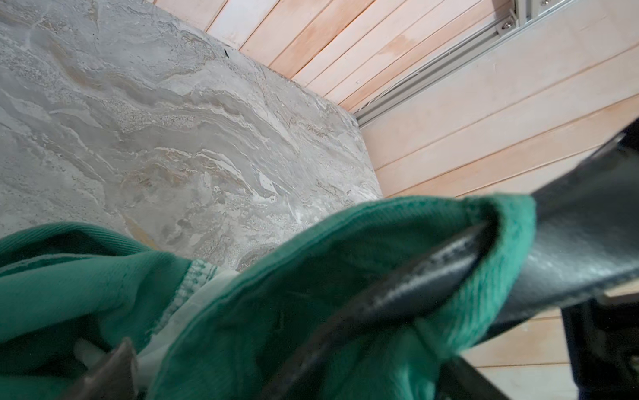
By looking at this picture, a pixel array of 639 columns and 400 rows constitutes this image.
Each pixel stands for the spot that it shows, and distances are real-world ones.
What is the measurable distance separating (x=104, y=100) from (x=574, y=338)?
34.5 centimetres

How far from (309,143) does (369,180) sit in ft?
0.70

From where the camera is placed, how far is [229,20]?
1.257 ft

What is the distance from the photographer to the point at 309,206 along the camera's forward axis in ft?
1.44

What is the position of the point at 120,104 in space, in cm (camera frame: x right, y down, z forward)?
(-18.6, -8.3, 24.3)

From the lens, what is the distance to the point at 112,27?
259 mm

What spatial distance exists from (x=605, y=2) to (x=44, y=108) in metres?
0.81

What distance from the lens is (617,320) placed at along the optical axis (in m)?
0.14

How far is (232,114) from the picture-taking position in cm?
36.5

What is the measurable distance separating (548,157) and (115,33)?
709mm

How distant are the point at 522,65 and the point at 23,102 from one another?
0.76 metres

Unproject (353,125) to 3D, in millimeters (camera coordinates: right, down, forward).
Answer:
(77, -170, 715)

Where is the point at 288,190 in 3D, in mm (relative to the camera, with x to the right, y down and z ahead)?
(-47, -12, 410)

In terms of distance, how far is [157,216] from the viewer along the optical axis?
24.1cm

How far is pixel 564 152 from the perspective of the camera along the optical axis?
1.919 ft

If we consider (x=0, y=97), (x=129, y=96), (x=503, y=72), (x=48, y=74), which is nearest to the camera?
(x=0, y=97)

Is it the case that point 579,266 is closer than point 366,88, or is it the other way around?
point 579,266

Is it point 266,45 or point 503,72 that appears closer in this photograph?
point 266,45

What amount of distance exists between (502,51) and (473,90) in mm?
79

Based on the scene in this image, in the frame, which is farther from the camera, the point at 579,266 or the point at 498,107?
the point at 498,107

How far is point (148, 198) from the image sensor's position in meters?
0.24

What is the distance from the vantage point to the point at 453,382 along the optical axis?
8.6 cm

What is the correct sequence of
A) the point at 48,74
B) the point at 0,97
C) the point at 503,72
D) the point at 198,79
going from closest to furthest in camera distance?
the point at 0,97
the point at 48,74
the point at 198,79
the point at 503,72
